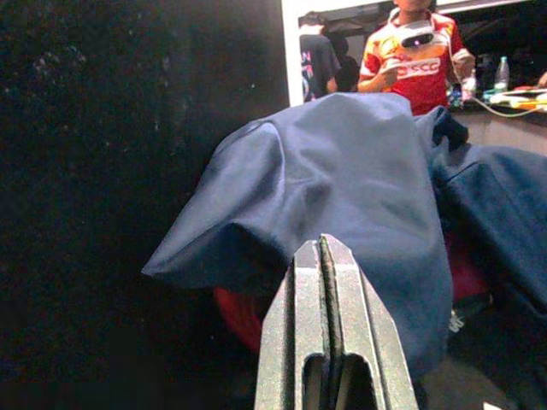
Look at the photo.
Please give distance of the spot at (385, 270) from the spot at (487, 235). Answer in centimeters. 12.8
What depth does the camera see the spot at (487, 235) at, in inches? 8.5
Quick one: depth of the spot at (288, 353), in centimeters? 6.7
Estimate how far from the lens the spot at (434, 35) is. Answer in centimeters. 147.7
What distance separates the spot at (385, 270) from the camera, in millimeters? 125
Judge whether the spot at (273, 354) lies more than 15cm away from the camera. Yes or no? no
